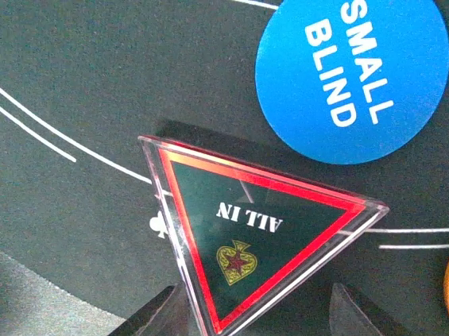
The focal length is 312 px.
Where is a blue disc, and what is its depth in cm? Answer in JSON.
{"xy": [353, 71], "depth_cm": 7.4}
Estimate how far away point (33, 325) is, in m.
0.12
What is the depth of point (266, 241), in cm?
8.6
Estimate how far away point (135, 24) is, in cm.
8.9
